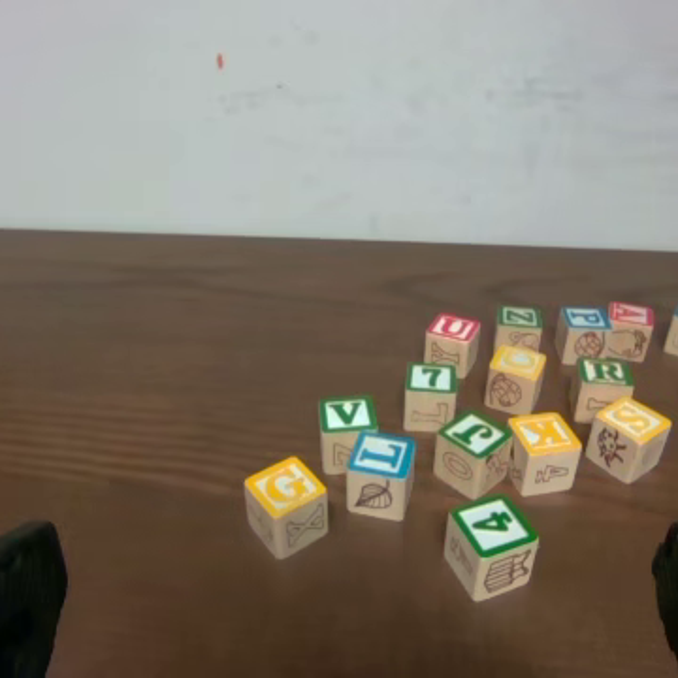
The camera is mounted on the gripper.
After a left-right flip of the image, is the blue-lettered cube near (385,452) to the right or left of the block near (490,547)? right
Is it untrue that the blue-lettered cube near (385,452) is not left of the block near (490,547)? yes
